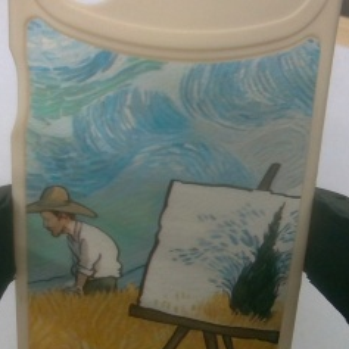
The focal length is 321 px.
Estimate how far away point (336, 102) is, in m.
0.257
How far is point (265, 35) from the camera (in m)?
0.067
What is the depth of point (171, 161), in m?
0.070
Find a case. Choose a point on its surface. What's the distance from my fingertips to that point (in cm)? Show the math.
Where the fingertips would meet: at (154, 195), depth ≈ 11.2 cm
Case: at (164, 177), depth ≈ 7.1 cm
Forward = object depth − fingertip depth = 7.1 − 11.2 = -4.1 cm
Right of the fingertips ≈ -0.1 cm
Down from the fingertips ≈ -0.6 cm
Straight-line distance = √(forward² + right² + down²) = √((-4.1)² + (-0.1)² + (-0.6)²) = 4.1 cm
